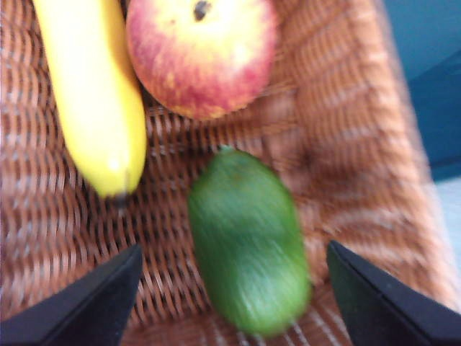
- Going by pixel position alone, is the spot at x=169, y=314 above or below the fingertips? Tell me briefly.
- In the picture, the spot at x=169, y=314 is below the fingertips.
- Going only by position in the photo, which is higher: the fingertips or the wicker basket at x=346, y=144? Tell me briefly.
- The wicker basket at x=346, y=144 is higher in the photo.
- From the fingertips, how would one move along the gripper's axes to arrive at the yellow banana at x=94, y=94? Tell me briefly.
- 66 mm to the left, 52 mm up and 50 mm forward.
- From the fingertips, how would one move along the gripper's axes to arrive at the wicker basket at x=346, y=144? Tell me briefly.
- 55 mm to the right, 26 mm up and 56 mm forward.
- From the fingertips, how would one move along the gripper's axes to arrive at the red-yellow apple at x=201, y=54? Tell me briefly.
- 15 mm to the left, 70 mm up and 38 mm forward.
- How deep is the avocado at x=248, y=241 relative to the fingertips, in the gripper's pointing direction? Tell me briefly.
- Around 12 mm to go.
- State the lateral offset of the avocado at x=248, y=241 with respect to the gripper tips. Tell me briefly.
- Looks like 4 mm to the right.
